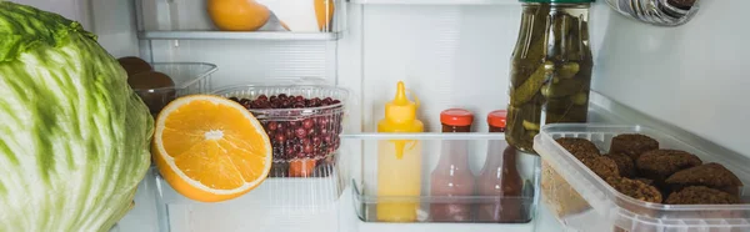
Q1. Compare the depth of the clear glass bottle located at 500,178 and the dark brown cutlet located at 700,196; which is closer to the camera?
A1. dark brown cutlet

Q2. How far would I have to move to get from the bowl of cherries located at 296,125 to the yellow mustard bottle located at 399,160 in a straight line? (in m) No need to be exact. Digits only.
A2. 0.16

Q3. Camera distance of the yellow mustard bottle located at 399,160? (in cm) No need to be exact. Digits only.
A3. 98

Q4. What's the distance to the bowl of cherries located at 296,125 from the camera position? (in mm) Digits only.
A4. 893

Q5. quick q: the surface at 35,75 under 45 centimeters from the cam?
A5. No.

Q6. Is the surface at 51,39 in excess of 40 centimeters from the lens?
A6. Yes.

